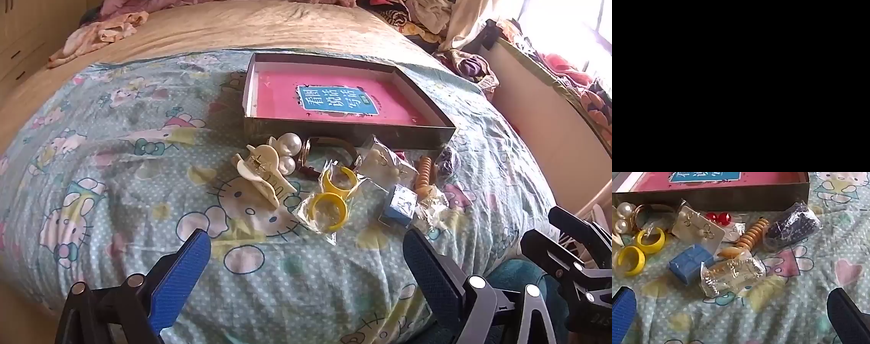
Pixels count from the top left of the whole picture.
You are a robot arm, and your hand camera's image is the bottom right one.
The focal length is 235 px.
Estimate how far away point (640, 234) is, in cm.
28.7
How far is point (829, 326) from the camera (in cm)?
19.7
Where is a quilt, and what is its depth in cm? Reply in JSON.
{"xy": [867, 218], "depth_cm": 27.5}
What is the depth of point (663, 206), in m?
0.321
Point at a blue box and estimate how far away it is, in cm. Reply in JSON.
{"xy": [690, 266], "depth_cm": 24.2}
